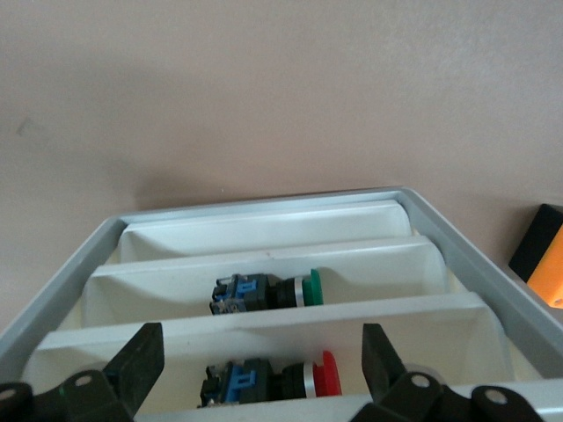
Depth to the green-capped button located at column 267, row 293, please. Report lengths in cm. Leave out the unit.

24.0

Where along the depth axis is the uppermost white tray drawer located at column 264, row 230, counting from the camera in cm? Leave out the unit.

30.9

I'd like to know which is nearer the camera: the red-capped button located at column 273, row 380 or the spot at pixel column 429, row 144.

red-capped button located at column 273, row 380

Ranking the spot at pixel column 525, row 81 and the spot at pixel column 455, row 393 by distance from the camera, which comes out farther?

spot at pixel column 525, row 81

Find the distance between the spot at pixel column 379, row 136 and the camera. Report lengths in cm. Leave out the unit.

30.0

